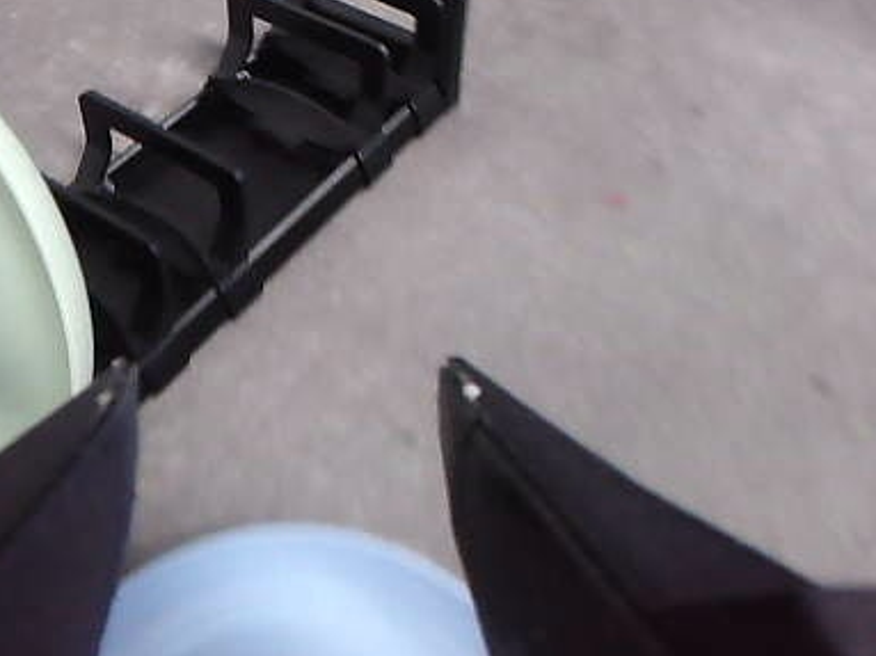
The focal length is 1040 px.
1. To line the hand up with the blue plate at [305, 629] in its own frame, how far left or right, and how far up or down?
The gripper should go 0.01m to the right and 0.22m down.
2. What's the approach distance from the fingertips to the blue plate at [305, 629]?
The blue plate at [305, 629] is 0.19m ahead.
